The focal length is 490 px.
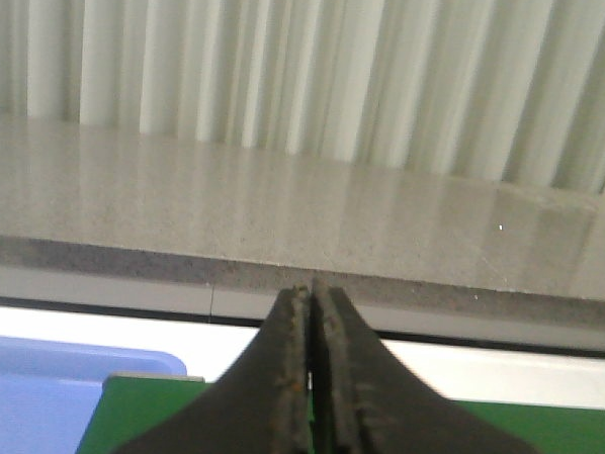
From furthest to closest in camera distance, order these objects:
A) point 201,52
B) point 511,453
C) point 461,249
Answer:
point 201,52, point 461,249, point 511,453

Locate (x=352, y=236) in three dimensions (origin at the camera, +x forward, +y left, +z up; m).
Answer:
(0.725, -0.073, -0.013)

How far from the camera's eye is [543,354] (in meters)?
0.67

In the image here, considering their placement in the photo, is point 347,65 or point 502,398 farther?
point 347,65

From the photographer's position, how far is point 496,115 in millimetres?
1116

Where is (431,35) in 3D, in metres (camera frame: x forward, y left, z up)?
(1.036, -0.273, 0.404)

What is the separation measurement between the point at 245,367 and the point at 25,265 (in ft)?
1.95

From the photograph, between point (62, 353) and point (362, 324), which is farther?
point (62, 353)

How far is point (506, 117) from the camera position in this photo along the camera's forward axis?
1106 mm

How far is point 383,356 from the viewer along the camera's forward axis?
87mm

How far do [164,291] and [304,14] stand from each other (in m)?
0.68

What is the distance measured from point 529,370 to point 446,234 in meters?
0.24

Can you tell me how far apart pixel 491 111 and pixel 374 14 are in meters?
0.35

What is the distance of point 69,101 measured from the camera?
111.2cm

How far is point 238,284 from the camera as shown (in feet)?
2.01

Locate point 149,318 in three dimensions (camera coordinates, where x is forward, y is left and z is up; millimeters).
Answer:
(633, 192, -114)

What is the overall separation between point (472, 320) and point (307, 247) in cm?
23.7

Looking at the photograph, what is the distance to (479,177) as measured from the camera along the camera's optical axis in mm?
1169

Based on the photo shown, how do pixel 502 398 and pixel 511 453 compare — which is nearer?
pixel 511 453

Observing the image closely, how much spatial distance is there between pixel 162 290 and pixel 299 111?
1.955 ft

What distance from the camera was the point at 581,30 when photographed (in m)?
1.07

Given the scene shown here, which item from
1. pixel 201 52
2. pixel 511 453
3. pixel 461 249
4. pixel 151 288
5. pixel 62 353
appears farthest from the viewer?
pixel 201 52

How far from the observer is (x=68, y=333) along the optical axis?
1.889 feet
